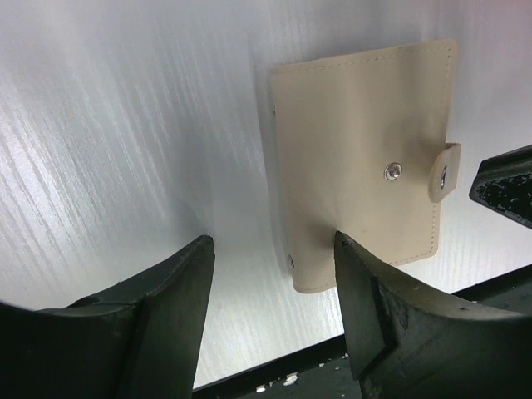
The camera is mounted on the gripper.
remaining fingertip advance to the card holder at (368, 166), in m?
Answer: 0.024
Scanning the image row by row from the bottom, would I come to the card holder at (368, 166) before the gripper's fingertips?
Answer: no
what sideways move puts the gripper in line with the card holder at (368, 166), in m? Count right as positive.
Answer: 0.043
